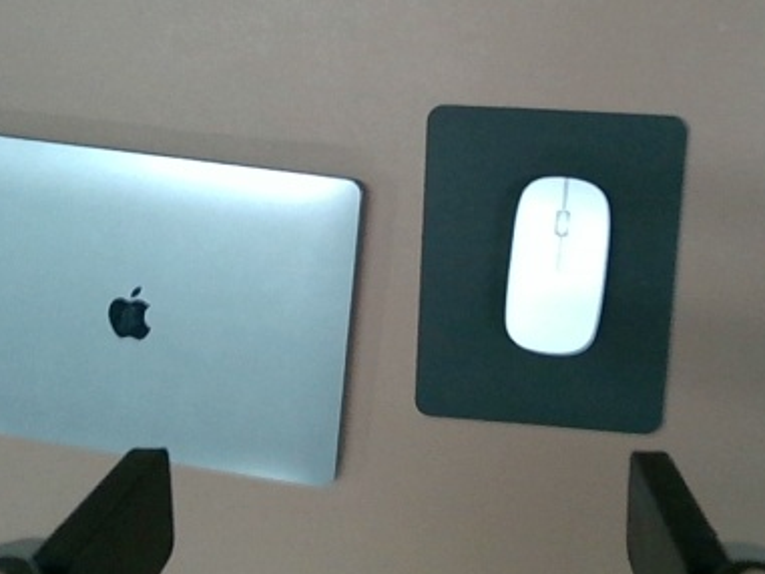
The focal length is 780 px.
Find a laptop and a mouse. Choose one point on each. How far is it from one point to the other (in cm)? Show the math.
Laptop: at (123, 300), depth ≈ 52.9 cm
Mouse: at (559, 247), depth ≈ 49.2 cm
Gap in the image plane ≈ 29.4 cm
Depth gap = 52.9 - 49.2 = 3.7 cm
Distance = sqrt(gap in the image plane^2 + depth gap^2) = sqrt(29.4^2 + 3.7^2) = 29.6 cm
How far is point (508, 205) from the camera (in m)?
0.502
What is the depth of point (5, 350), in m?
0.544
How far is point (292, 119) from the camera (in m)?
0.509
